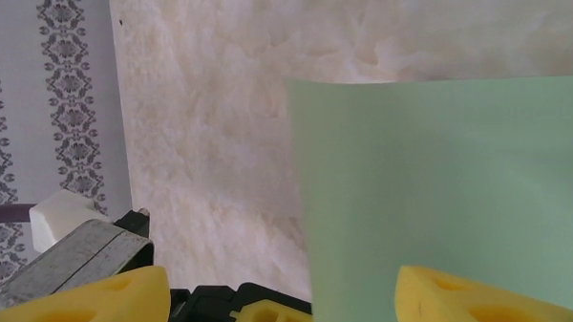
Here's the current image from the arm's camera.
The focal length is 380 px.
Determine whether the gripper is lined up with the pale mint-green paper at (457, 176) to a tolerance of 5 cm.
no

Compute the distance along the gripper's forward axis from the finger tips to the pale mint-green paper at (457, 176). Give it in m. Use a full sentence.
To be level with the pale mint-green paper at (457, 176), the gripper must still advance 0.050 m.

